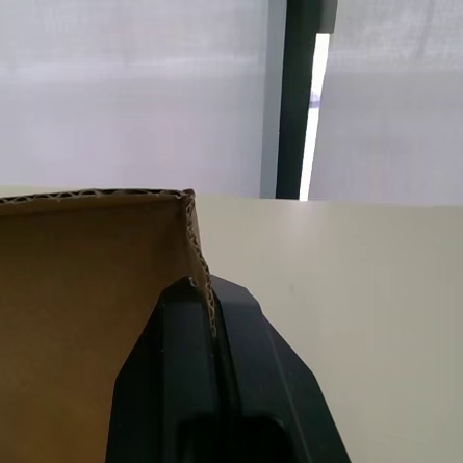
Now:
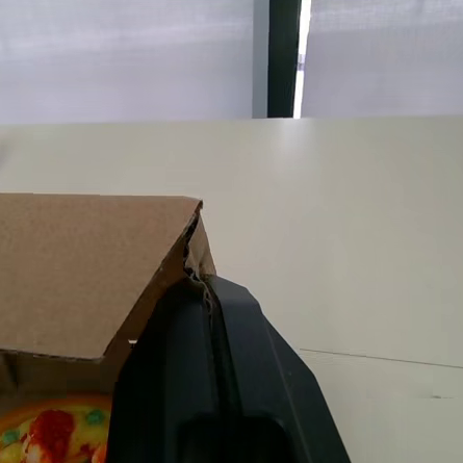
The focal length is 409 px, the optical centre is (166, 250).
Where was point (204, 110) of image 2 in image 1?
[205, 172]
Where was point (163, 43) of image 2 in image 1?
[165, 106]
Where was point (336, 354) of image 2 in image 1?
out of view
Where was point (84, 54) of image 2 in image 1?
[84, 114]
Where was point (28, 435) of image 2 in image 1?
out of view
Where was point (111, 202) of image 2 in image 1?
moved
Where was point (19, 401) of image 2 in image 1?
out of view
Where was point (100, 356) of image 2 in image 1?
on the gripper
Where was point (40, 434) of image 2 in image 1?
out of view
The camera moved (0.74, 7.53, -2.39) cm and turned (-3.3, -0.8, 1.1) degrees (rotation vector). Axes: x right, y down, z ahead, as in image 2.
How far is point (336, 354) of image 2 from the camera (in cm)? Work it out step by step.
Match in image 1: out of view, so can't triangulate
Estimated depth ≈ 25.9 cm
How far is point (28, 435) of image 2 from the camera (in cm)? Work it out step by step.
Match in image 1: out of view, so can't triangulate
Estimated depth ≈ 21.7 cm
